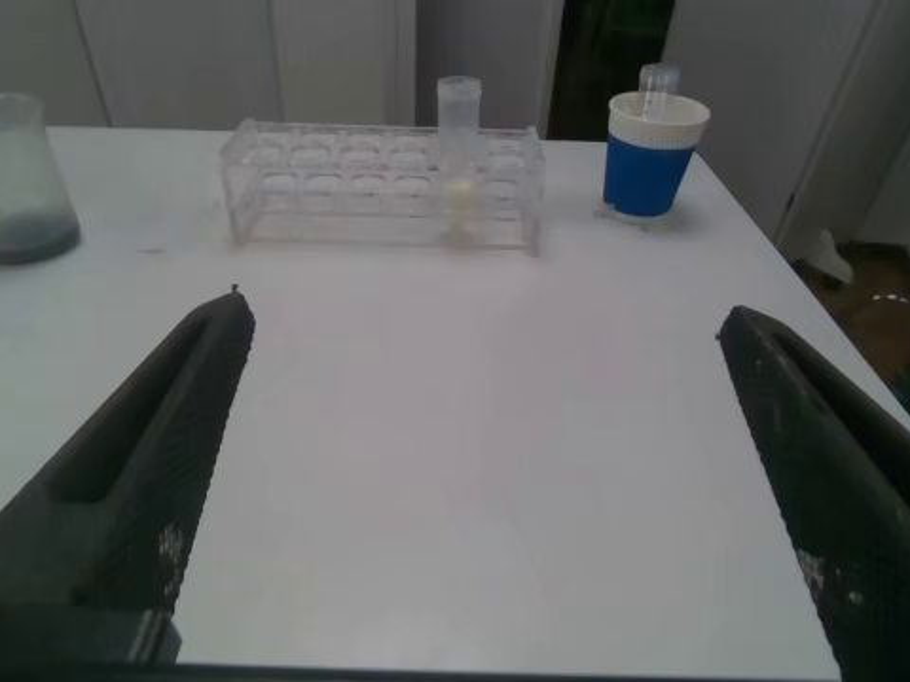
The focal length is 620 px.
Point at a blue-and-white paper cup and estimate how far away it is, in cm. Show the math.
Location: (653, 143)
Opposite edges: (607, 154), (689, 159)
Size in pixels = √((689 − 607)² + (159 − 154)²) = 82 px
Real size ≈ 6.4 cm
Depth = focal length × real size ÷ size in pixels = 620 × 6.4 ÷ 82 = 48.4 cm
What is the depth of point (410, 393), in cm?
36.1
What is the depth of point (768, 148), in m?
1.514
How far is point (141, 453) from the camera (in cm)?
8.0
